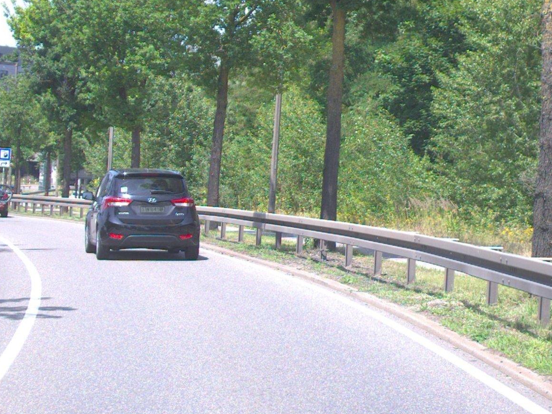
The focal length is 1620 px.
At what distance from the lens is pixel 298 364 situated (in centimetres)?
1299

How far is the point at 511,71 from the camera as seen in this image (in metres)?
41.8

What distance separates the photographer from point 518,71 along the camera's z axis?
41910 mm

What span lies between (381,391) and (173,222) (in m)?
15.9

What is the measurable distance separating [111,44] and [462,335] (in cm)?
4052

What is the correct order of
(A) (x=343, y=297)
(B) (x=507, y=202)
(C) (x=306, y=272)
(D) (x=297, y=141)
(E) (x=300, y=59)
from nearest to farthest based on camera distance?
(A) (x=343, y=297) → (C) (x=306, y=272) → (E) (x=300, y=59) → (B) (x=507, y=202) → (D) (x=297, y=141)

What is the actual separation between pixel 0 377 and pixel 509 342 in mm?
4293

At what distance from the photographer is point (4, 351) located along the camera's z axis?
13.9m

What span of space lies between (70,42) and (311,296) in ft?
115

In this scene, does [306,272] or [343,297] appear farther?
[306,272]

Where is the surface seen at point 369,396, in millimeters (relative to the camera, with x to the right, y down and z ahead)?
(649, 1311, 11295)

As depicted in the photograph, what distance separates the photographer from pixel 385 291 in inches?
771

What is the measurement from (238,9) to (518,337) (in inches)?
1023

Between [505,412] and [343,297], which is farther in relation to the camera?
[343,297]

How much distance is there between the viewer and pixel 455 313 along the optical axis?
16.2m

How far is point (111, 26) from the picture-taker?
51.5m

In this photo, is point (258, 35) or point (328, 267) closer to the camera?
point (328, 267)

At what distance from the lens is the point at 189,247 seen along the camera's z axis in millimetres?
27359

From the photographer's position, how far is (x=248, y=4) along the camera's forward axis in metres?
38.3

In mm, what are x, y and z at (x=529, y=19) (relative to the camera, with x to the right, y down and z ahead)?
(6522, -4799, 41705)

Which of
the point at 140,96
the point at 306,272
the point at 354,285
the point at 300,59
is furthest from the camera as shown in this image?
the point at 140,96

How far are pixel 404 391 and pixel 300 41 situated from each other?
97.5 feet

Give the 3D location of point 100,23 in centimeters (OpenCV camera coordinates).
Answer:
(-567, -590, 5252)
